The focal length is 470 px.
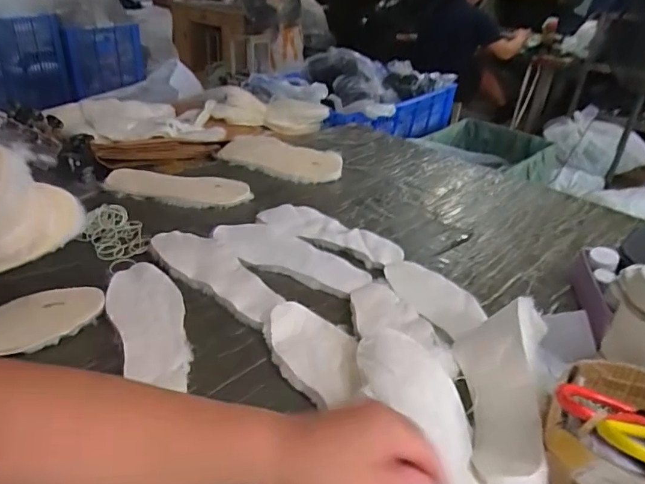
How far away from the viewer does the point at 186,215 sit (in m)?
0.883

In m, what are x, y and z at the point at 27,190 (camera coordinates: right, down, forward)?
(-0.284, -0.049, 0.432)

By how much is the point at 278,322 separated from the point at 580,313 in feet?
1.350

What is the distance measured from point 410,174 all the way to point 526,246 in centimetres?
31.9

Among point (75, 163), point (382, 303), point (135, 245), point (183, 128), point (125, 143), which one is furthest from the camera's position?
point (183, 128)

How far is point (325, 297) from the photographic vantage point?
697 millimetres

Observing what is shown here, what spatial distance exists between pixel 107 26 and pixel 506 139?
84.60 inches

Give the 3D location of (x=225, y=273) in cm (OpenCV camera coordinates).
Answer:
(-14.9, 4.8, 70.9)

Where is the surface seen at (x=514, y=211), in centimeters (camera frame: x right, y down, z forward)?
(37.9, -6.1, 95.3)

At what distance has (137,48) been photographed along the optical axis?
8.369 feet

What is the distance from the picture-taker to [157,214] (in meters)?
0.876

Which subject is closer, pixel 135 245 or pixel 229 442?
pixel 229 442

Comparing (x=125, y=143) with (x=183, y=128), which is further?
(x=183, y=128)

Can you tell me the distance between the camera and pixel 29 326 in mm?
570

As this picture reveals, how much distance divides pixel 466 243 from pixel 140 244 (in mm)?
561

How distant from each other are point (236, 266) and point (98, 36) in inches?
93.71

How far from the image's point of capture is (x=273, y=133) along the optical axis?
4.148 feet

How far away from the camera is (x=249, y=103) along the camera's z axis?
4.011ft

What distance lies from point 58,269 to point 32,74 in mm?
2199

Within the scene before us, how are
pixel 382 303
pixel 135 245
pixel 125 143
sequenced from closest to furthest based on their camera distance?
1. pixel 382 303
2. pixel 135 245
3. pixel 125 143

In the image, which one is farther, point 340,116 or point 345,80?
point 345,80

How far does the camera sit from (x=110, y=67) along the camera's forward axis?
2554mm

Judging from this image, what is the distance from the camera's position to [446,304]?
0.674 m
